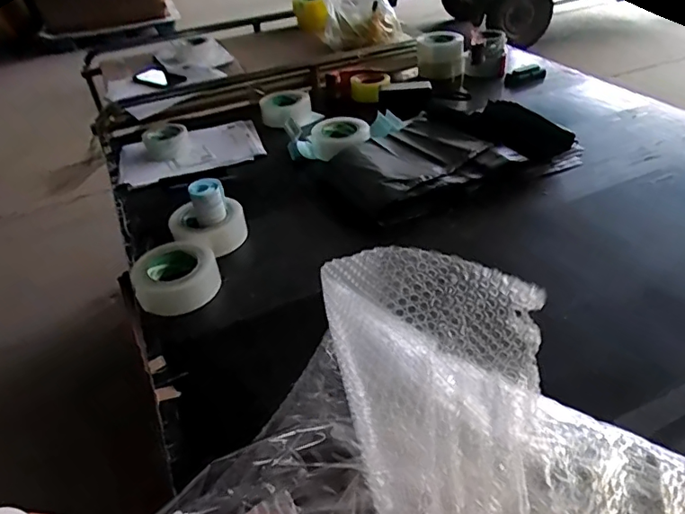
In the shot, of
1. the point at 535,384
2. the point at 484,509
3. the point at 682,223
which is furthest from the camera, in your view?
the point at 682,223

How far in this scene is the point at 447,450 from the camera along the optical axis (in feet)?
1.136

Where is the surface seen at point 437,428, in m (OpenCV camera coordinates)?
(0.064, 0.115, 0.351)

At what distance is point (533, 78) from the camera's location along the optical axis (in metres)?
1.274

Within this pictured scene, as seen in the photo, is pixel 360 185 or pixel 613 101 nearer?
pixel 360 185

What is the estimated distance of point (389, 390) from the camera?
365mm

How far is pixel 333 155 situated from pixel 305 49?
2.525 ft

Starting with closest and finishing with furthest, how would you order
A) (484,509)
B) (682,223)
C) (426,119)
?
(484,509) < (682,223) < (426,119)

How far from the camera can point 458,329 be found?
1.225 feet

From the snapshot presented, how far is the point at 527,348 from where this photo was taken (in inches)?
14.71

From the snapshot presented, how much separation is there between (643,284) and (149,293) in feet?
2.267

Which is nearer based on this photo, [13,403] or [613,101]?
[613,101]

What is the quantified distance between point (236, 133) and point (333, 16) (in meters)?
0.572

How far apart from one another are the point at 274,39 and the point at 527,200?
1000 mm

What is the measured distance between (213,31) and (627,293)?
1120mm

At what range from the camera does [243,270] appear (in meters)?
0.777

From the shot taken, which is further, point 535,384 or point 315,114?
point 315,114

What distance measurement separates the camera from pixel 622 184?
36.37 inches

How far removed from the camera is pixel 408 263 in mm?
397

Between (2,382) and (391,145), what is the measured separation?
1.501 m

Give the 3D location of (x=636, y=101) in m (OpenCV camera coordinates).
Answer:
(0.647, -0.344, 1.154)

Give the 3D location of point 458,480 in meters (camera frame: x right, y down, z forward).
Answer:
(0.075, 0.145, 0.340)

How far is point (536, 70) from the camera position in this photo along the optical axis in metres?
1.274
